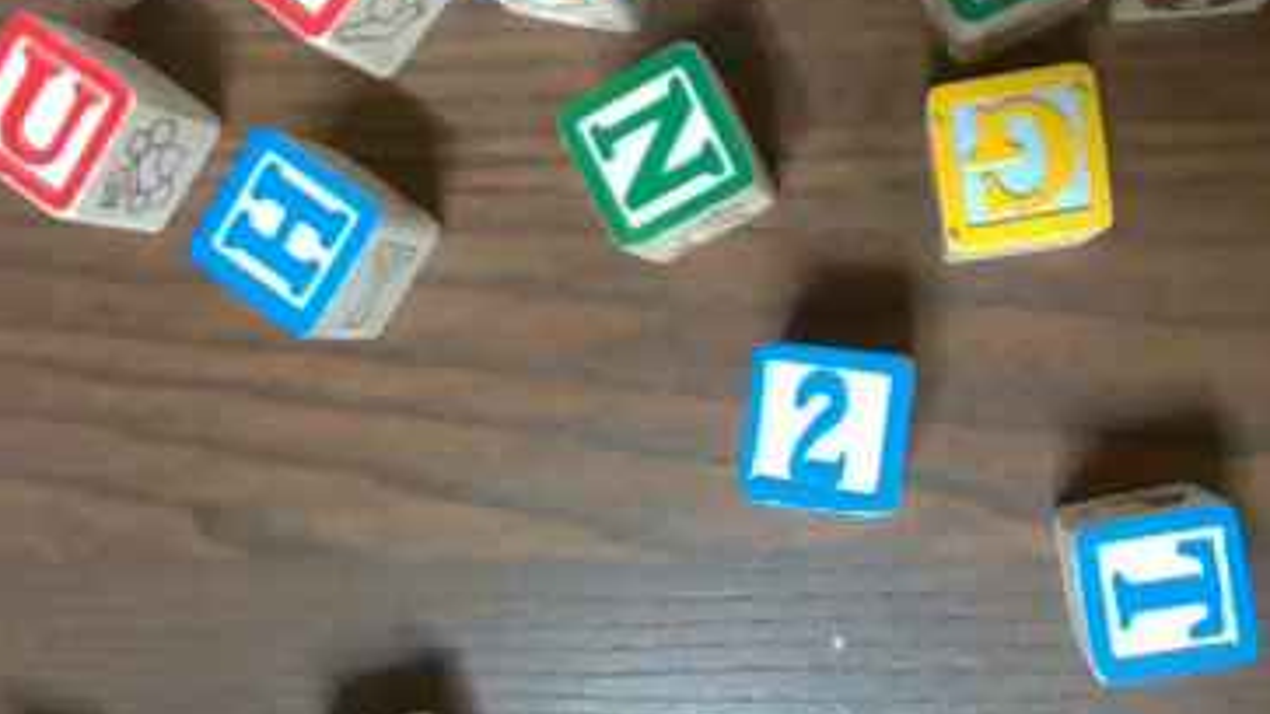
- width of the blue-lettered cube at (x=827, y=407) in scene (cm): 2.9
